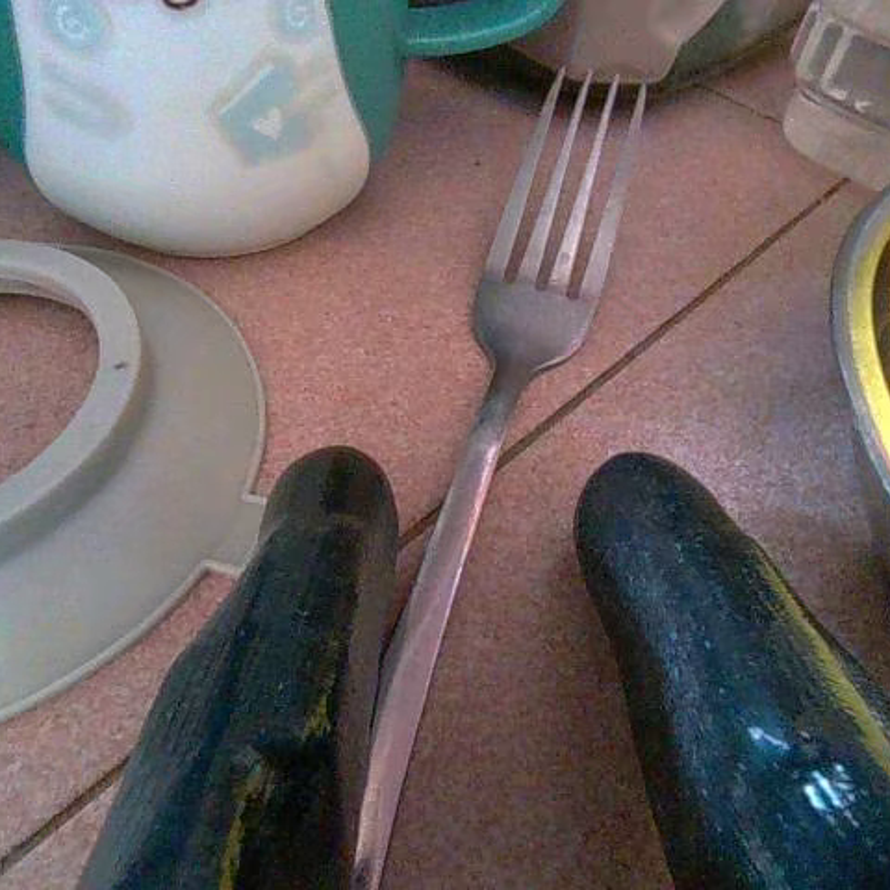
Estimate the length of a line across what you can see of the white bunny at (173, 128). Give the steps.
True span ≈ 6.1 cm
Endpoints: (23, 128), (390, 128)
Apparent span = 390 - 23 = 367 px
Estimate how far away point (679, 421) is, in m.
0.130
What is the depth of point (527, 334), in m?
0.139
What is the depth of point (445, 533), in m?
0.111
